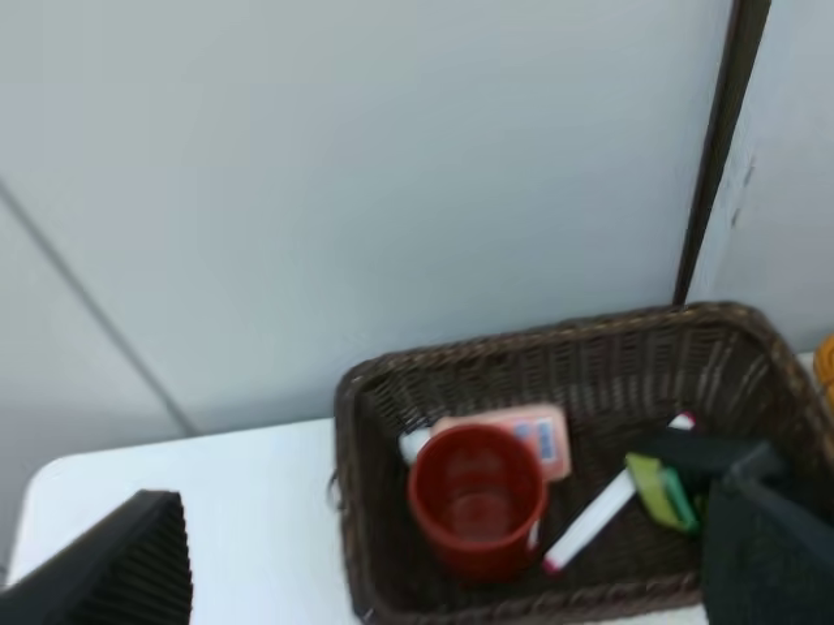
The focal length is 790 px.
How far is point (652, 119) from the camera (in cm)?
45.4
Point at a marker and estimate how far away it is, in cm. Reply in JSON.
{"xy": [603, 508], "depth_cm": 52.3}
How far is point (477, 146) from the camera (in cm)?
45.8
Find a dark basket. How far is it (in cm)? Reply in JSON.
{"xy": [620, 371], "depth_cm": 55.6}
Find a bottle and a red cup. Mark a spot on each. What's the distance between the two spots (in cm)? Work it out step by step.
Bottle: pixel (540, 426), depth ≈ 55.9 cm
Red cup: pixel (476, 481), depth ≈ 54.7 cm
Offset in the image plane ≈ 5.8 cm
Depth offset = 55.9 - 54.7 = 1.2 cm
Straight-line distance = sqrt(offset in the image plane^2 + depth offset^2) = sqrt(5.8^2 + 1.2^2) = 5.9 cm
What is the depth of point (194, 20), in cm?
38.1
